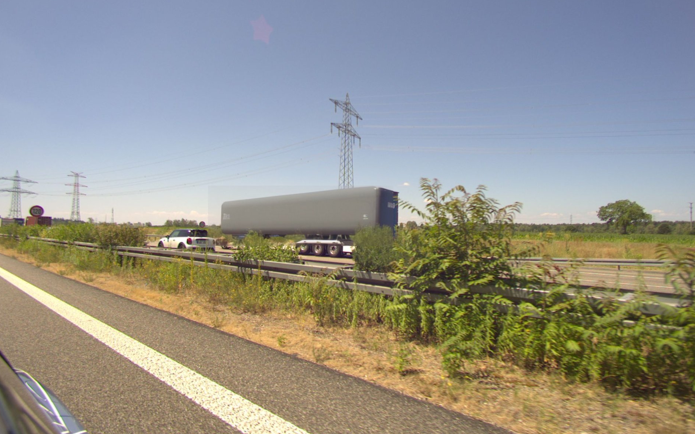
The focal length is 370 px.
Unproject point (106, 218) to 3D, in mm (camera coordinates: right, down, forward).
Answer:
(-10035, 55, 15245)

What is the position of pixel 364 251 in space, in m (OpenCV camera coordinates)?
(0.25, 0.50, 5.46)

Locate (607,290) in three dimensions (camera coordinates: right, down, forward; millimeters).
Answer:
(2455, 677, 3517)

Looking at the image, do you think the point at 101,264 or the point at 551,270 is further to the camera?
the point at 101,264

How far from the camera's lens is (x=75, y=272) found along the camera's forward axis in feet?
36.6

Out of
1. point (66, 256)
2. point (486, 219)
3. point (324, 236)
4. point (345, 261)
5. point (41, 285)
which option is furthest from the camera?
point (324, 236)

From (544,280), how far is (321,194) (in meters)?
19.2

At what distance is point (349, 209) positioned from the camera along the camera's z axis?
2139 cm

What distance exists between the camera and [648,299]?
330cm

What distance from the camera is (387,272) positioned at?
13484 millimetres

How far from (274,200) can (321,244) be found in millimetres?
5503

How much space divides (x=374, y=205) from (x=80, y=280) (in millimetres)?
13711

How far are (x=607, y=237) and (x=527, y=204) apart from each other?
1285 inches

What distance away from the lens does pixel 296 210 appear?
2433 centimetres

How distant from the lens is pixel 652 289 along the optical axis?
12.9 feet

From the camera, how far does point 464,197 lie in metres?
4.31

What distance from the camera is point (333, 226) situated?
22.1 metres

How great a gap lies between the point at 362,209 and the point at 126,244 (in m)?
11.8

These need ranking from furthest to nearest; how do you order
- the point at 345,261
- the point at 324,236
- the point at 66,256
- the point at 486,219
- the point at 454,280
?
the point at 324,236, the point at 66,256, the point at 454,280, the point at 345,261, the point at 486,219

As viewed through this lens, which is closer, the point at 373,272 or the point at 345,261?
the point at 345,261

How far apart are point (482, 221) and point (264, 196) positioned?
23.6 metres

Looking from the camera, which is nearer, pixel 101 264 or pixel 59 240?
pixel 101 264

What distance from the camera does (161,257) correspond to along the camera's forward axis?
399 inches
